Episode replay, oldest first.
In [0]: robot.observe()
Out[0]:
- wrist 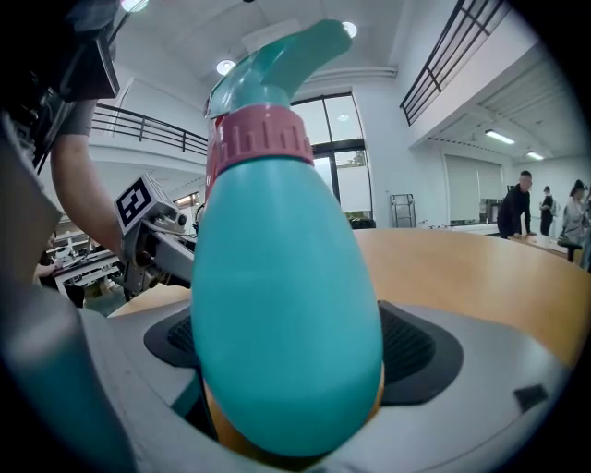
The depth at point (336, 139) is 3.20 meters.
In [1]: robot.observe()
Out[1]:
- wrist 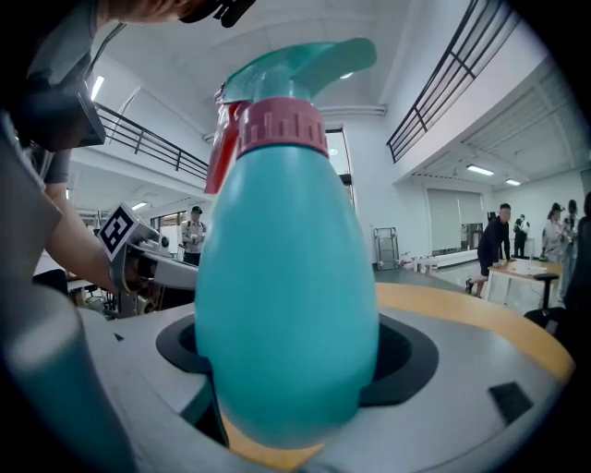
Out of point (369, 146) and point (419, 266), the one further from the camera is point (369, 146).
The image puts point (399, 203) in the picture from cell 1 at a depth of 3.13 meters.
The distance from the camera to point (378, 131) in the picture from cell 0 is 2.67 meters.
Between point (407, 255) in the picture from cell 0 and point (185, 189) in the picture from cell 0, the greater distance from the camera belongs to point (185, 189) in the picture from cell 0.
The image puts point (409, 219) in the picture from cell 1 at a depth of 3.07 meters.
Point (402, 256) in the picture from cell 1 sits 3.11 meters from the camera.
